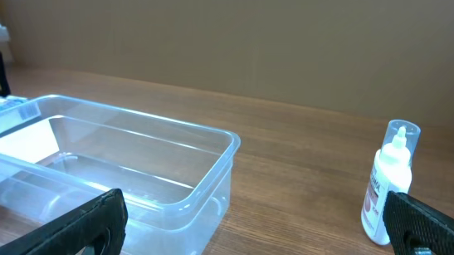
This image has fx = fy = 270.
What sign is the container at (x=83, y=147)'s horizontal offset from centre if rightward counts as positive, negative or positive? negative
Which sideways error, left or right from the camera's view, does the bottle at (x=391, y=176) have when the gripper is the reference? right
